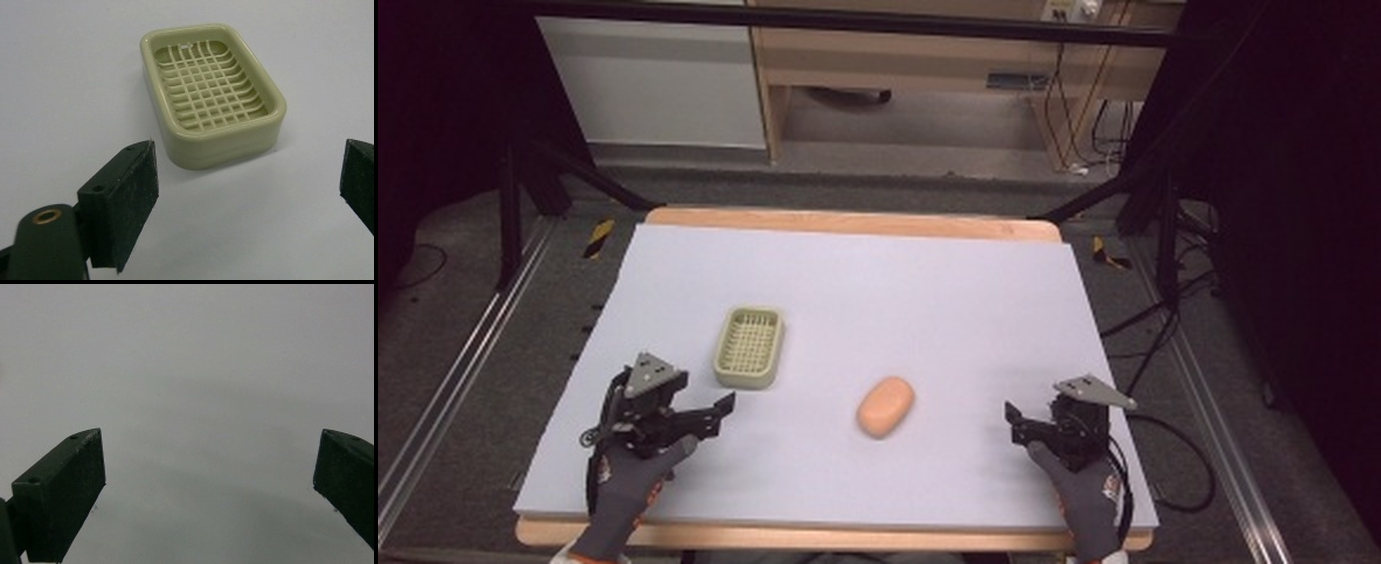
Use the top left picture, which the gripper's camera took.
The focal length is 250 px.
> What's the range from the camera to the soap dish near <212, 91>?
20.1 centimeters
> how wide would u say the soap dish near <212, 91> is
8.7 centimeters
